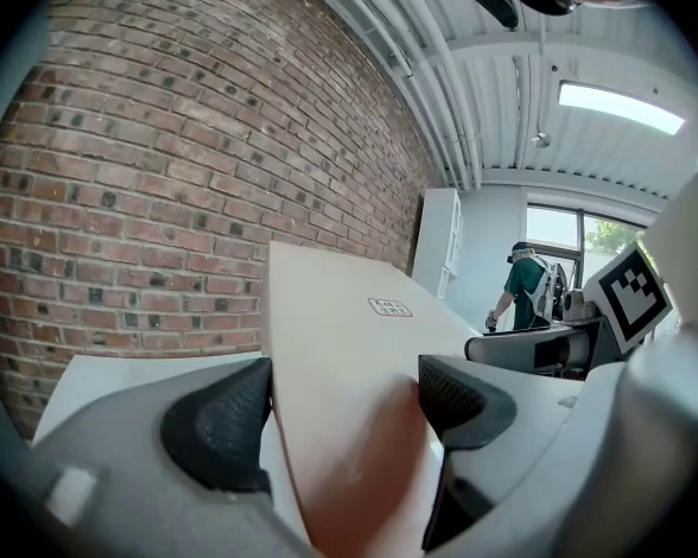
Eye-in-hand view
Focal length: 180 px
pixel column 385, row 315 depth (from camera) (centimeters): 12.7
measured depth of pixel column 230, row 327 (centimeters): 50.3
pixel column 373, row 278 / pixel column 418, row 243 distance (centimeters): 137.4
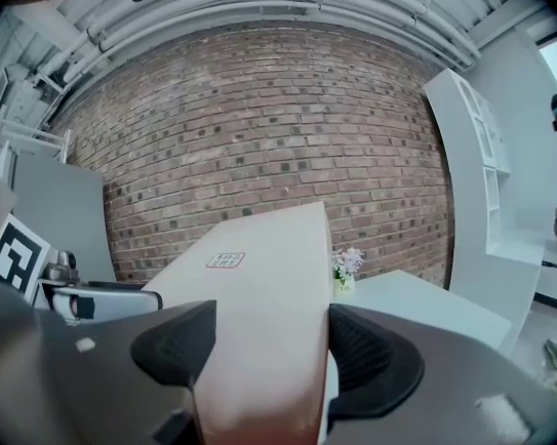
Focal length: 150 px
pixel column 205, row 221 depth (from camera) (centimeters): 65.4
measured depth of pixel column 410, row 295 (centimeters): 46.5
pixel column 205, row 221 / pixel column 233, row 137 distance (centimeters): 40.4
